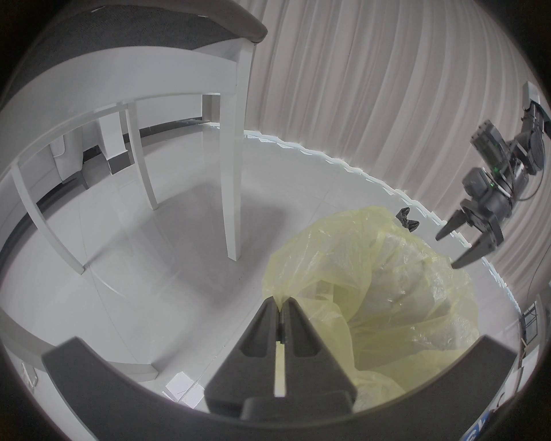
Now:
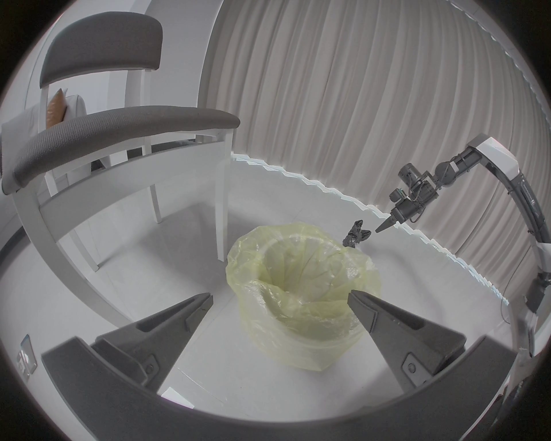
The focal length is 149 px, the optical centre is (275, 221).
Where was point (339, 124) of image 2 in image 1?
[365, 96]
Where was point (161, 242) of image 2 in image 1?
[156, 234]
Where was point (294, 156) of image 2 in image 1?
[315, 131]
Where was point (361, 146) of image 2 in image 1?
[391, 122]
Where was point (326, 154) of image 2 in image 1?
[350, 129]
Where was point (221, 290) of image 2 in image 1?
[233, 302]
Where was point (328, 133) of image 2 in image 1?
[354, 106]
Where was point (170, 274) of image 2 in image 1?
[164, 279]
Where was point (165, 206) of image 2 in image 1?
[162, 188]
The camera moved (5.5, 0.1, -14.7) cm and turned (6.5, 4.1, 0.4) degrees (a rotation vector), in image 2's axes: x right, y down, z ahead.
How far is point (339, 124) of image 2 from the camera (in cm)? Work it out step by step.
Match in image 1: (365, 96)
Lens distortion: too large to triangulate
Estimated depth ~ 109.6 cm
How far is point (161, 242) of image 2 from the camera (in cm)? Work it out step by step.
Match in image 1: (156, 234)
Lens distortion: too large to triangulate
Estimated depth ~ 49.3 cm
